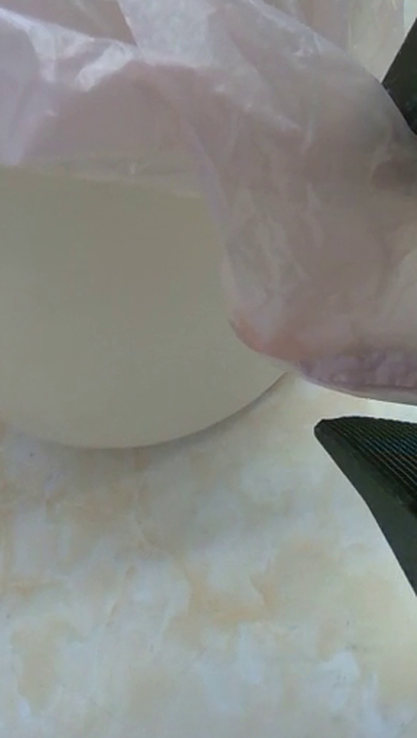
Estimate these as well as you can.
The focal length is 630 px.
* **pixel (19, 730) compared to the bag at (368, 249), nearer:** the bag at (368, 249)
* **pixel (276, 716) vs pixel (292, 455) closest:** pixel (276, 716)
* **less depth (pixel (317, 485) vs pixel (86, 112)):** pixel (86, 112)
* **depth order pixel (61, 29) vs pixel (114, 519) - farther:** pixel (114, 519)
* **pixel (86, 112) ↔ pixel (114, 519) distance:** 213 millimetres
